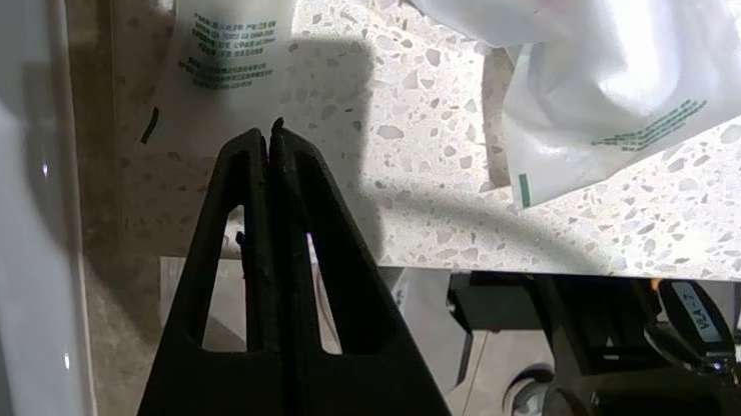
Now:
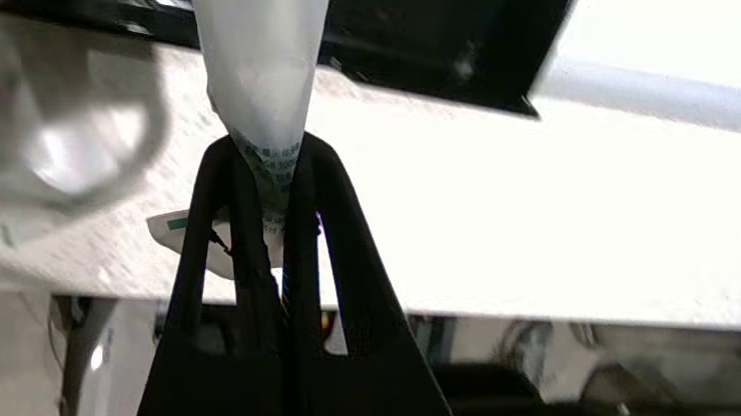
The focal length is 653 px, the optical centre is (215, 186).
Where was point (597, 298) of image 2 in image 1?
out of view
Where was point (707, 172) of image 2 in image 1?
out of view
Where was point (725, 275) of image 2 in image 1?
out of view
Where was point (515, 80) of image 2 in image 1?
out of view
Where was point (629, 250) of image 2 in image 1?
out of view
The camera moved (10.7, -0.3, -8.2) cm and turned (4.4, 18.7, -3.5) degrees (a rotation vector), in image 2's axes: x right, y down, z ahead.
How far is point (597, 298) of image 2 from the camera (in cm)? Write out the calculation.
In image 1: out of view, so can't triangulate
Depth by eye ≈ 38.1 cm
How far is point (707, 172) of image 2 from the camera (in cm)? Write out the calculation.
In image 1: out of view, so can't triangulate
Depth by eye ≈ 36.5 cm
